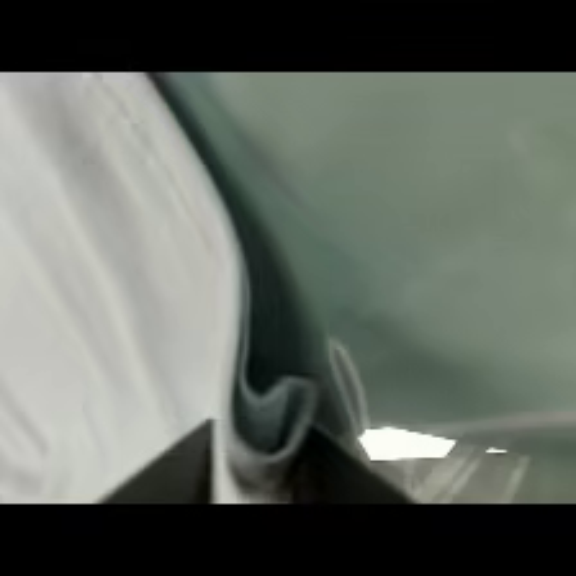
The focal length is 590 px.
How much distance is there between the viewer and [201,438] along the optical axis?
17.4 cm

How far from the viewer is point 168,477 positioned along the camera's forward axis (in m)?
0.144

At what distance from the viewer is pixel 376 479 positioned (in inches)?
5.63

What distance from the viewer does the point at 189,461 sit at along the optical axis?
15.7 centimetres
